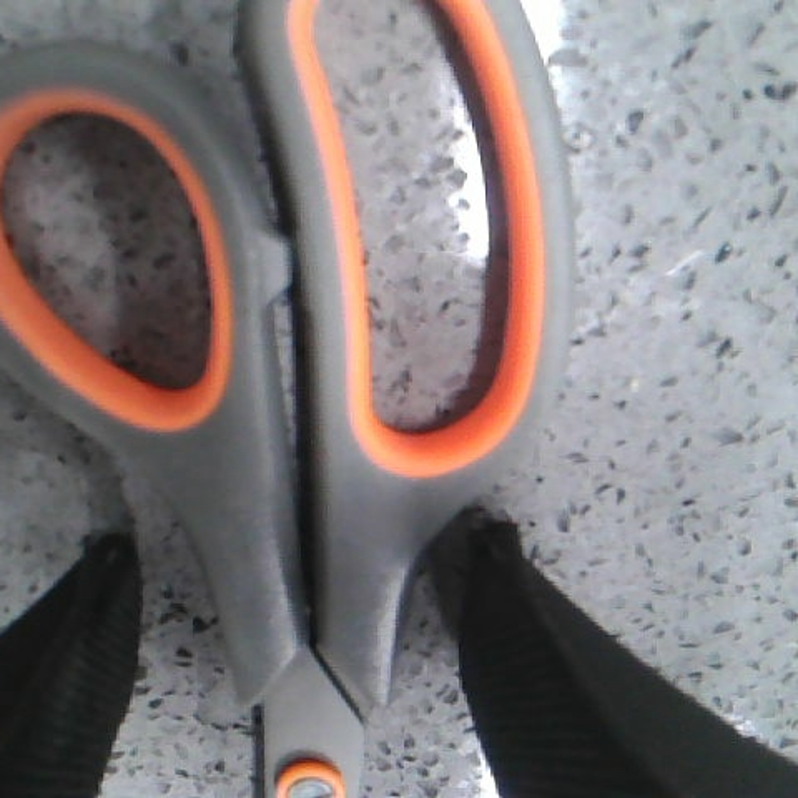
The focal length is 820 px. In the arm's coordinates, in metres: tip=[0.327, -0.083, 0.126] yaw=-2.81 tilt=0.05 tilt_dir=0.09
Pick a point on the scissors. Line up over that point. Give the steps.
Scissors: at (271, 333)
Where the gripper would land: (304, 598)
Gap right in the image: about -0.006 m
Gap up in the image: about 0.038 m
Image right, in the arm's axes = (cos(yaw), sin(yaw)) = (cos(-2.81), sin(-2.81)) = (-0.946, -0.326)
Image up, in the arm's axes = (-sin(yaw), cos(yaw)) = (0.326, -0.946)
Move = gap right * image right + gap up * image up = -0.006 * (-0.946, -0.326) + 0.038 * (0.326, -0.946) = (0.018, -0.034) m
Goal = tip + move = (0.327, -0.083) + (0.018, -0.034) = (0.345, -0.117) m
Distance to move = sqrt(0.018^2 + (-0.034)^2) = 0.038 m
Already lined up (within 0.02 m)? 0.038 >= 0.02, so no
